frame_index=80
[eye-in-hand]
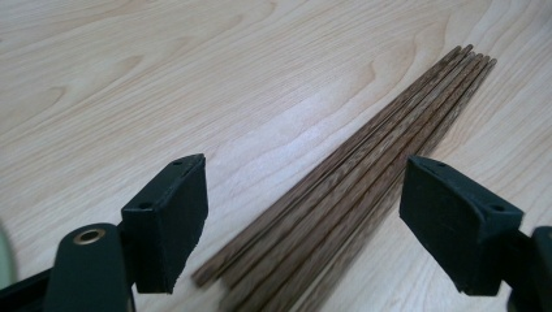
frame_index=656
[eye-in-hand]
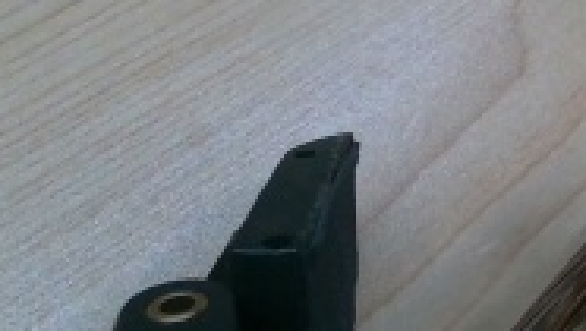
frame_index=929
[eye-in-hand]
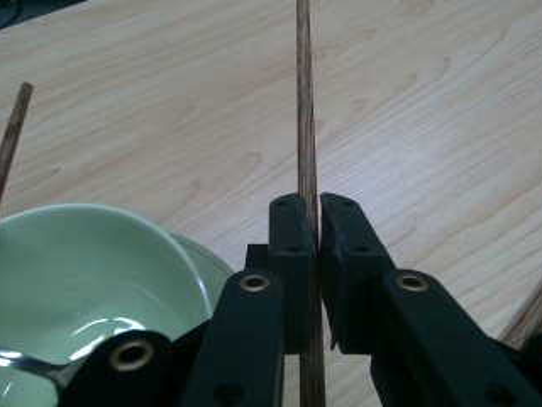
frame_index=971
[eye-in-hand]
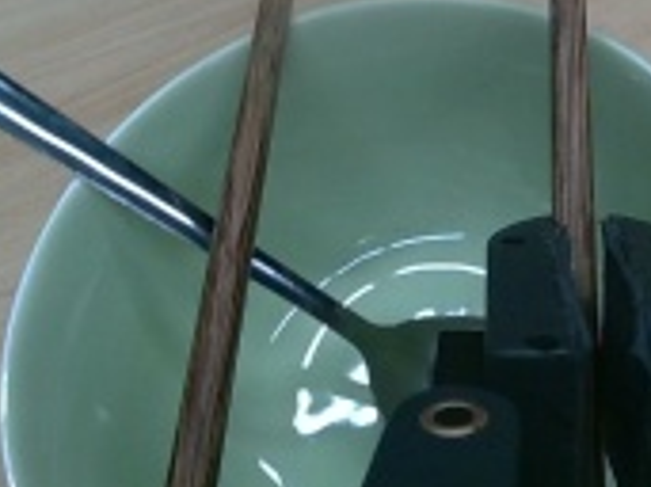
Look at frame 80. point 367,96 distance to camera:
19.1cm
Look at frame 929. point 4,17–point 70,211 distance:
174.7cm
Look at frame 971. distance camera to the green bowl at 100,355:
15.7cm
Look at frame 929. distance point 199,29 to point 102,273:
22.6cm
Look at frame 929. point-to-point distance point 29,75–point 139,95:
9.5cm
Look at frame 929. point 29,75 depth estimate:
28.5cm
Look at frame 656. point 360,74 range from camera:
12.5cm
